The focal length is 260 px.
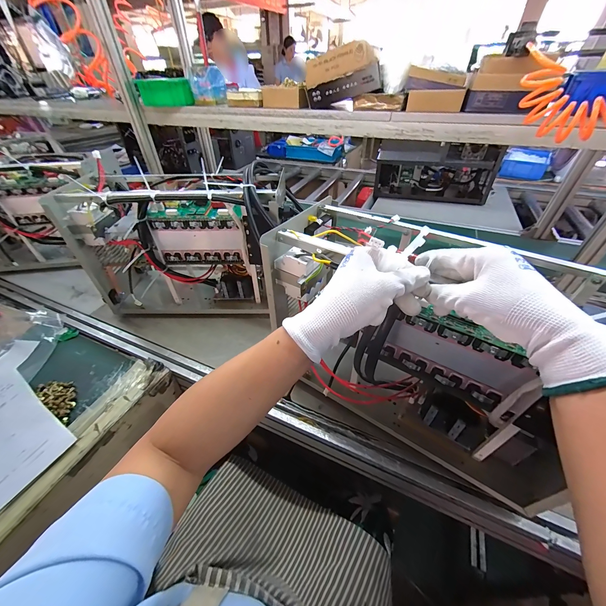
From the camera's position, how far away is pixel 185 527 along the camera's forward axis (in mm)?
506

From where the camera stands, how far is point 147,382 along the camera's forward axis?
20.99 inches

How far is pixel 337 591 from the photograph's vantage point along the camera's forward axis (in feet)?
1.463

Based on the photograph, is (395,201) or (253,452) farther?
(395,201)

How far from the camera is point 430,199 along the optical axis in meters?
1.391

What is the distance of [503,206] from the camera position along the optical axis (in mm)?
1227

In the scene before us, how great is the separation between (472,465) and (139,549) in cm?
44.9

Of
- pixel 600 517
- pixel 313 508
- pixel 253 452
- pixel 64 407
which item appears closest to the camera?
pixel 600 517

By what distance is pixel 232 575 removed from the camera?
249mm

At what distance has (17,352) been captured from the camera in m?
0.597

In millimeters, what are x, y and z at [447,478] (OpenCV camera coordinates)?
(229, 279, 417)

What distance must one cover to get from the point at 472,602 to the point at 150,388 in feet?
3.530

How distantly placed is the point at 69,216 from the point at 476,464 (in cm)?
89.6

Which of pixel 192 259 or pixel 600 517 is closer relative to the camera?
pixel 600 517

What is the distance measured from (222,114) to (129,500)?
1080mm

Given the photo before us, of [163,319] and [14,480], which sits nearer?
[14,480]

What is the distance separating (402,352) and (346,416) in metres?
0.188

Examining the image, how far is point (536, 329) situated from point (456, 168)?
4.472ft

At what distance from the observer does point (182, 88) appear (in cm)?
93.9

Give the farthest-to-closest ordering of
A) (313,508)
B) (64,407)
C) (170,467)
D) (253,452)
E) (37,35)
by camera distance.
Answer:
1. (37,35)
2. (253,452)
3. (313,508)
4. (64,407)
5. (170,467)

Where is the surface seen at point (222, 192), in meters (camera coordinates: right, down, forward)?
(-0.161, -0.222, 0.526)

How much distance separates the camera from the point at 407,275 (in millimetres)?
247

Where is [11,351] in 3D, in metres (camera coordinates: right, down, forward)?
(-0.666, 0.111, 0.600)
